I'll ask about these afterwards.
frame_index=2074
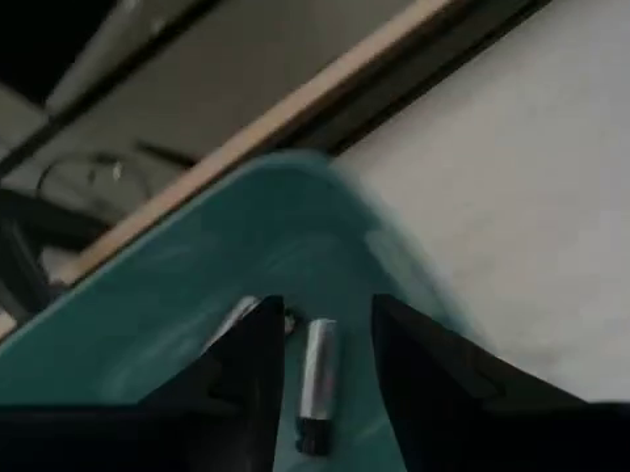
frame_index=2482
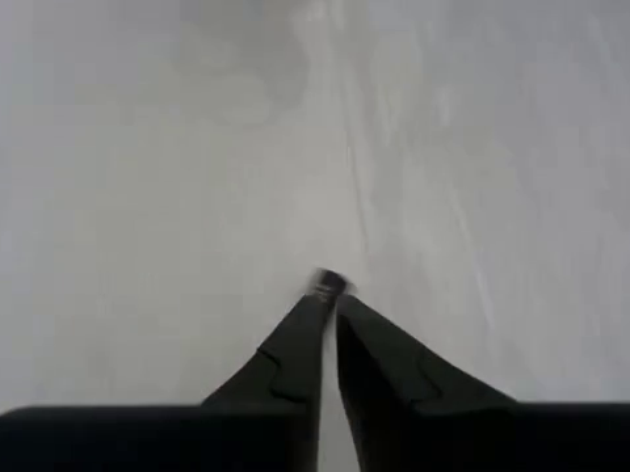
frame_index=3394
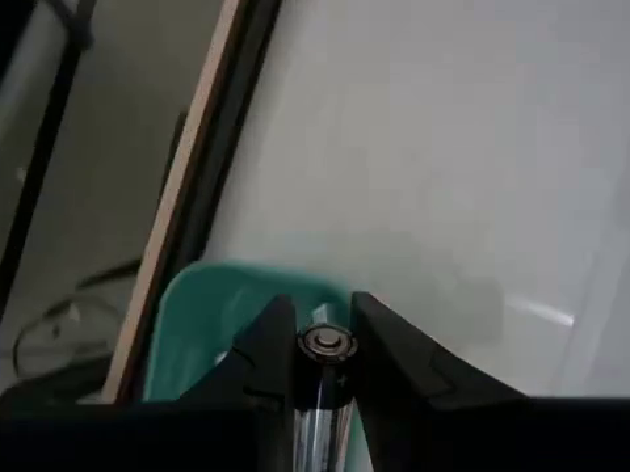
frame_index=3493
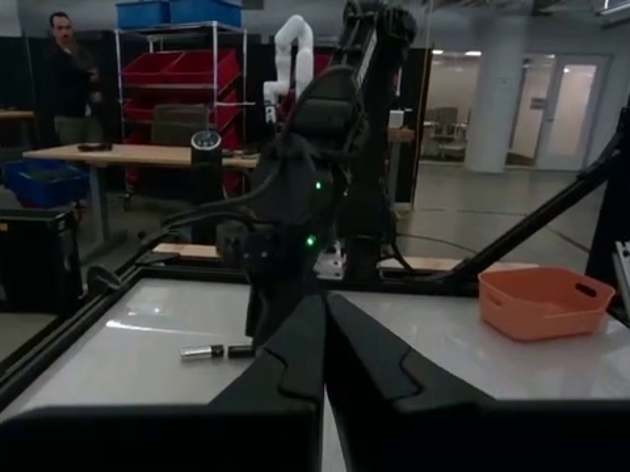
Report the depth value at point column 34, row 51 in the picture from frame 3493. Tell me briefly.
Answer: Estimated at 4097 mm.
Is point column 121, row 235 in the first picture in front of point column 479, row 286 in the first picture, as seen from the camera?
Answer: No
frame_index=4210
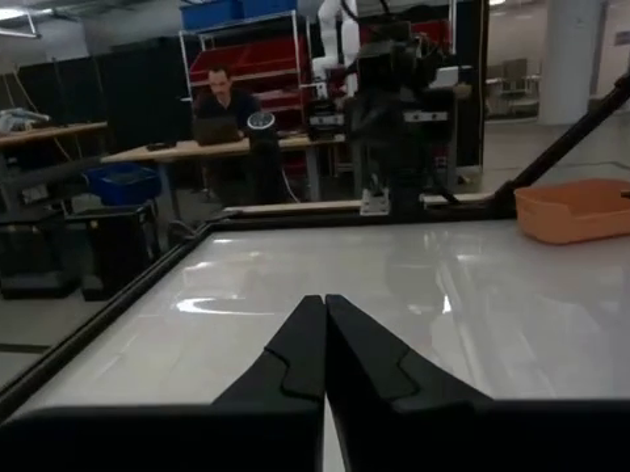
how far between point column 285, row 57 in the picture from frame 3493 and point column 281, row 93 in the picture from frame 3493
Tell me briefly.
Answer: roughly 226 mm
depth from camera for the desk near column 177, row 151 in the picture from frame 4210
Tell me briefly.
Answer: 3221 mm from the camera.
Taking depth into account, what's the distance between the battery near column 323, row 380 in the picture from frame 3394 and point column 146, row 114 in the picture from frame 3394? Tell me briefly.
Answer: Best guess: 1323 mm.
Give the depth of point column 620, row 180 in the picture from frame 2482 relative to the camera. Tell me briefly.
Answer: Roughly 199 mm from the viewpoint.
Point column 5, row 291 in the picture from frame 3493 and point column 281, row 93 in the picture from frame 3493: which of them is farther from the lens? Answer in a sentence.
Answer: Point column 281, row 93 in the picture from frame 3493 is the more distant one.
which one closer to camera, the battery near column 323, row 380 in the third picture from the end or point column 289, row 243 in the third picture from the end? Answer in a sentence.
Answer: That's the battery near column 323, row 380 in the third picture from the end.
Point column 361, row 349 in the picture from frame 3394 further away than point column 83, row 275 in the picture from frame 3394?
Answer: No
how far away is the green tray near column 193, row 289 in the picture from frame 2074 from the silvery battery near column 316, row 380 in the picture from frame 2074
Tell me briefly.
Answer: About 61 mm apart.
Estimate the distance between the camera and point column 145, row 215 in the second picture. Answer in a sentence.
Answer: The depth is 174 mm.
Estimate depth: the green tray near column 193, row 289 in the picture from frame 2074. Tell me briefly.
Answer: About 171 mm.
